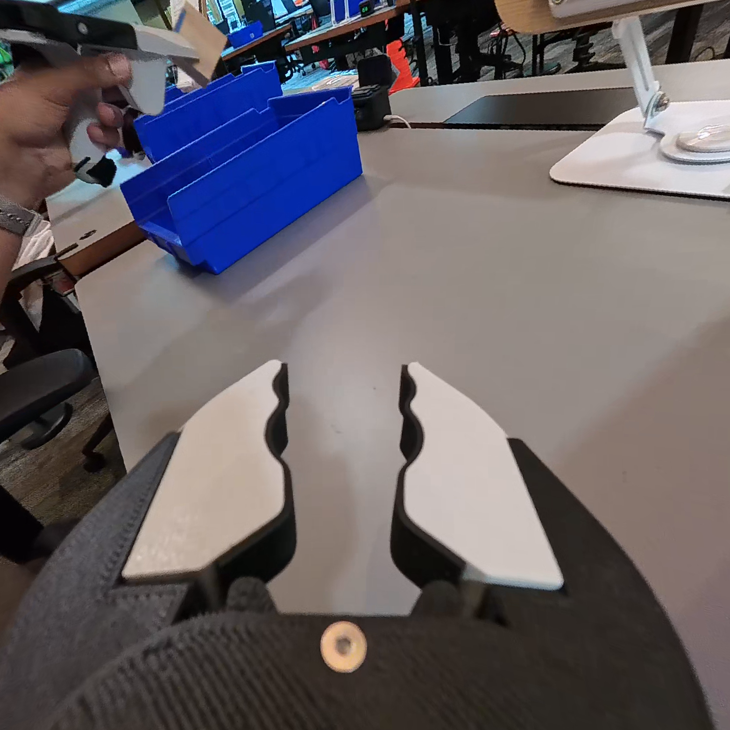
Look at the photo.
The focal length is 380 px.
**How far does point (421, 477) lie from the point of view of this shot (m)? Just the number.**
0.082

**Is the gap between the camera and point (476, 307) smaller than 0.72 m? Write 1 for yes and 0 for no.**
1

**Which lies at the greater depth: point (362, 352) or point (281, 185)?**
point (281, 185)

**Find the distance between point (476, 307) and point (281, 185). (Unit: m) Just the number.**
0.319

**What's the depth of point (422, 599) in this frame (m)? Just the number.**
0.058

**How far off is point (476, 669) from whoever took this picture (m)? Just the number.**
0.047

